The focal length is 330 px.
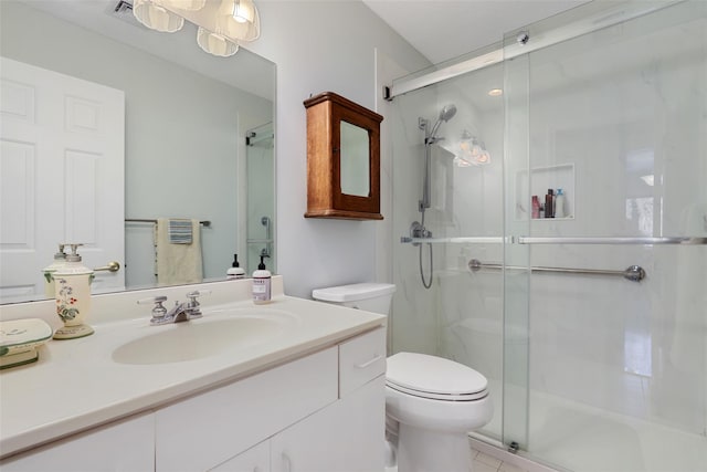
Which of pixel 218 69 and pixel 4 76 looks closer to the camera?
pixel 4 76

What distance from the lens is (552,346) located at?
6.98 ft

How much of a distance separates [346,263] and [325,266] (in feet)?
0.53

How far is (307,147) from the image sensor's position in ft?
4.99

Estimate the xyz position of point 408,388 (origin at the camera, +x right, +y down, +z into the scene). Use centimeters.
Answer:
(21, 59, 127)

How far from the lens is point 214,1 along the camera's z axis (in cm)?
120

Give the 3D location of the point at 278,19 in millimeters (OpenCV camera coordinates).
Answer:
(-320, -928, 1409)

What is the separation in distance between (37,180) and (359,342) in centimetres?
93

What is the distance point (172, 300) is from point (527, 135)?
202 cm

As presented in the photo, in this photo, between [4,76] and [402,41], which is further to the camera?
[402,41]

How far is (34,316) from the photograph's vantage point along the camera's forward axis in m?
0.82

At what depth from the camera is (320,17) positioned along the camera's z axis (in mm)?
1600

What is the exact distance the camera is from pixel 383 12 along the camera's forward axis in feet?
6.36

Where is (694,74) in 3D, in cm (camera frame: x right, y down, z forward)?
(172, -81, 166)

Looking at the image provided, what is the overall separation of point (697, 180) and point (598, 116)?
2.01ft

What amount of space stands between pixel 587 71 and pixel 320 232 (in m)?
1.90

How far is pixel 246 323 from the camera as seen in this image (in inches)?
41.1

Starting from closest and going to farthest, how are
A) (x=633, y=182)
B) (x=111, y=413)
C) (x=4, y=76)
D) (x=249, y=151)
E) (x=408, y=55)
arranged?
1. (x=111, y=413)
2. (x=4, y=76)
3. (x=249, y=151)
4. (x=633, y=182)
5. (x=408, y=55)

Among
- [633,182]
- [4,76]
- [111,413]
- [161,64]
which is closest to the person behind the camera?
[111,413]

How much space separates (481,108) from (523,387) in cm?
163

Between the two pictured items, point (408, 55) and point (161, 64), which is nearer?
point (161, 64)

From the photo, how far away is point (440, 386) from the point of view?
4.11ft

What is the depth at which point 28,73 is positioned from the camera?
32.3 inches
